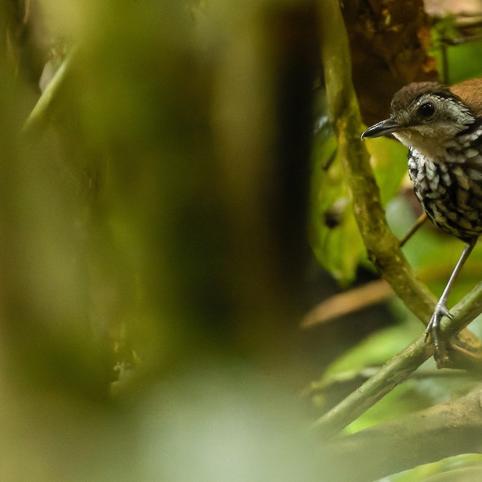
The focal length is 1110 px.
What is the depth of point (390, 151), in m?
0.560
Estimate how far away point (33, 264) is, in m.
0.267
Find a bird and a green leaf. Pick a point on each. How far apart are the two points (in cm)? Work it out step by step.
Bird: at (477, 161), depth ≈ 45.9 cm
Green leaf: at (333, 214), depth ≈ 55.7 cm
Offset in the image plane ≈ 6.2 cm
Depth offset = 55.7 − 45.9 = 9.8 cm
Distance = √(offset in the image plane² + depth offset²) = √(6.2² + 9.8²) = 11.6 cm
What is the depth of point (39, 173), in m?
0.272
